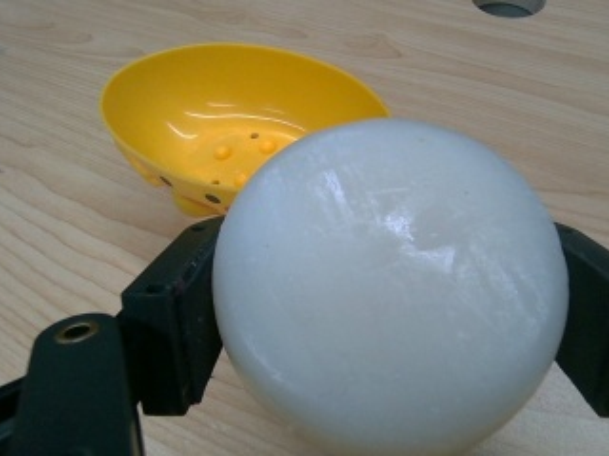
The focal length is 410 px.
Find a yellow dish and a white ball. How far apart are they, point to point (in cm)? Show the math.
Yellow dish: pixel (210, 105), depth: about 19.6 cm
White ball: pixel (391, 270), depth: about 7.1 cm
Offset across the image: about 9.7 cm
Depth offset = 19.6 - 7.1 = 12.5 cm
Total distance = sqrt(offset across the image^2 + depth offset^2) = sqrt(9.7^2 + 12.5^2) = 15.8 cm
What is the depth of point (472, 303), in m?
0.070
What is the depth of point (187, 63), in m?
0.186
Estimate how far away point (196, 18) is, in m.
0.302
